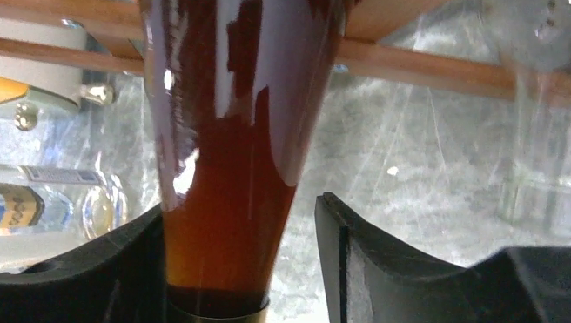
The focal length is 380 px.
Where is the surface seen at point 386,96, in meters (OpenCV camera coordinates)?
(0.060, -0.039, 0.224)

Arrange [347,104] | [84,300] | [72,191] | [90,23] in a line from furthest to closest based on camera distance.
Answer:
1. [72,191]
2. [347,104]
3. [90,23]
4. [84,300]

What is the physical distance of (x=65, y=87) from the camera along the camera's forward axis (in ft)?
1.152

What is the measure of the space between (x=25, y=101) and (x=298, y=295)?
0.293 m

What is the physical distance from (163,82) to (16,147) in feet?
2.059

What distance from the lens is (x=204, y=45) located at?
73 mm

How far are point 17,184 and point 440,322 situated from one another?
0.356 m

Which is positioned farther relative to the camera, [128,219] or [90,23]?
[128,219]

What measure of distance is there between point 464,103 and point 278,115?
0.501ft

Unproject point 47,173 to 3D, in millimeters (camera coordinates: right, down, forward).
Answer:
(-219, 11, 336)

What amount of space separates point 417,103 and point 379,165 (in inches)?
1.62

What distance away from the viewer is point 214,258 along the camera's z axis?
3.48 inches

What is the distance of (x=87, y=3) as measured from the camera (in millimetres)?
127

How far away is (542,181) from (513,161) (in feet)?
0.048

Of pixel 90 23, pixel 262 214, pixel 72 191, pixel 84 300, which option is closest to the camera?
pixel 84 300

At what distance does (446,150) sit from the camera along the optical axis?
203 mm

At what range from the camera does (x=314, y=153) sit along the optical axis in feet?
0.820

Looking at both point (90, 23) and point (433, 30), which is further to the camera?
point (433, 30)

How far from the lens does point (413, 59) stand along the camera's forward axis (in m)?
0.141

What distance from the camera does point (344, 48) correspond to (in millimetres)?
138

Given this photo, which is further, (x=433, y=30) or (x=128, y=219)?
(x=128, y=219)

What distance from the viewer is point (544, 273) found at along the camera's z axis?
0.033 meters

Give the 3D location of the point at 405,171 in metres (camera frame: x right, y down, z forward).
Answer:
(0.067, 0.006, 0.215)
